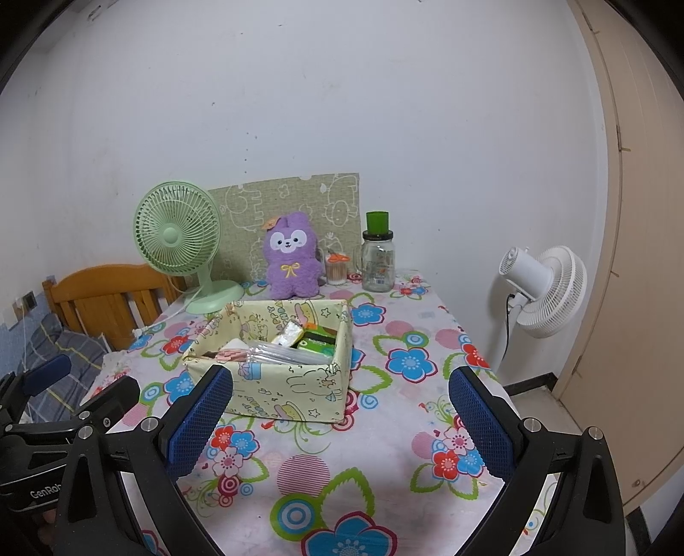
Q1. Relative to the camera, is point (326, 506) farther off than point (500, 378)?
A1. No

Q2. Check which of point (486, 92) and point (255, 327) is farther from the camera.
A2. Point (486, 92)

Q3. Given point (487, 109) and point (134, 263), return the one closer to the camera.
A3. Point (487, 109)

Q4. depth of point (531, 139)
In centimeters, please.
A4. 57.0 cm

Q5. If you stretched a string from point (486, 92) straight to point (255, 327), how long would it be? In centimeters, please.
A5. 87.0 cm

